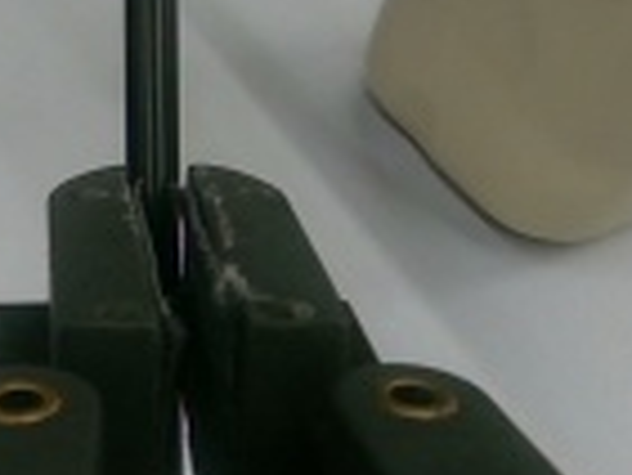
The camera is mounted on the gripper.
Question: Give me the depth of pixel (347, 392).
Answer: Close to 3.1 inches.

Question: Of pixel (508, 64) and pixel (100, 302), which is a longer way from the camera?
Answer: The more distant is pixel (508, 64).

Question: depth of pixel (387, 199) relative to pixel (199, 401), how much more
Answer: Something like 6.7 inches.

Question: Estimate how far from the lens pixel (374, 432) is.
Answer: Its depth is about 2.9 inches.

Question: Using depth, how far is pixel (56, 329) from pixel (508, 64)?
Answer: Straight line: 6.9 inches.

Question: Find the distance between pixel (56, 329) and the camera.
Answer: It's about 3.2 inches away.

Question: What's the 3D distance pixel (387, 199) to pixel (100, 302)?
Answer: Looks like 7.2 inches.

